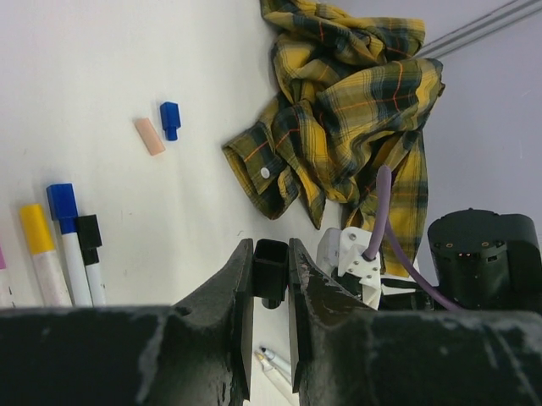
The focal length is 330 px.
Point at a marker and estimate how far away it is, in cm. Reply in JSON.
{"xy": [47, 268], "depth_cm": 20.1}
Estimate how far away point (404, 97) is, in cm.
41.3
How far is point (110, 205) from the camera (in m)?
0.246
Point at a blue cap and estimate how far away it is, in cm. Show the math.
Position in the image: (61, 196)
Endpoints: (58, 184), (68, 233)
Apparent size = sqrt((68 - 58)^2 + (233 - 184)^2) = 50 px
Real size ≈ 3.3 cm
Depth = focal length * real size / apparent size = 330 * 3.3 / 50 = 21.8 cm
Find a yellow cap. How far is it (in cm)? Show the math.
Position in the image: (32, 217)
Endpoints: (28, 205), (43, 251)
Apparent size = sqrt((43 - 28)^2 + (251 - 205)^2) = 48 px
Real size ≈ 3.0 cm
Depth = focal length * real size / apparent size = 330 * 3.0 / 48 = 20.6 cm
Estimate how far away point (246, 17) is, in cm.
42.7
